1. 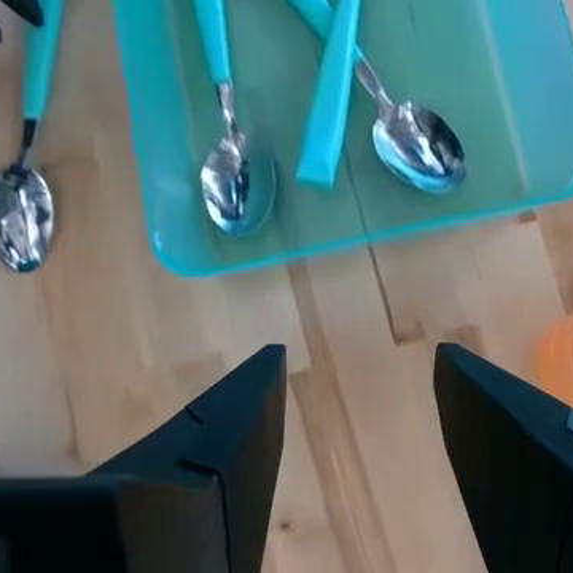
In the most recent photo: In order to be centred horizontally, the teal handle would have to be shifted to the right.
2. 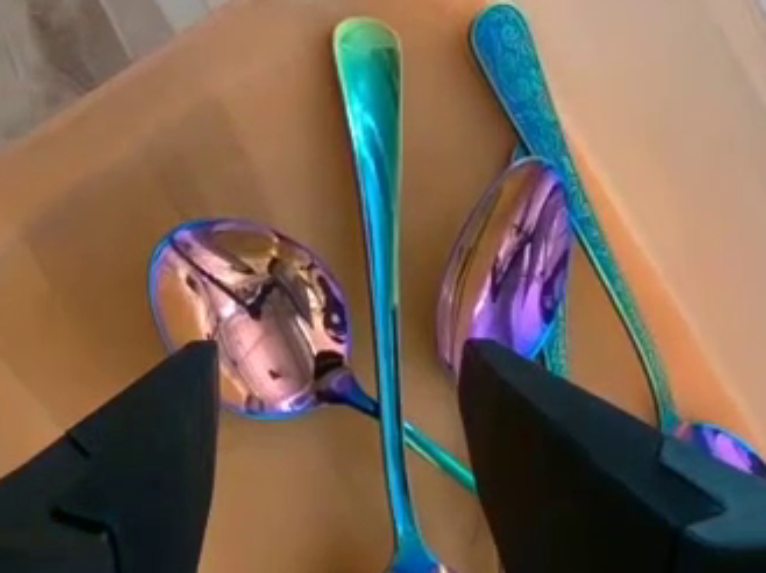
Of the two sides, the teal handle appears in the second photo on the right.
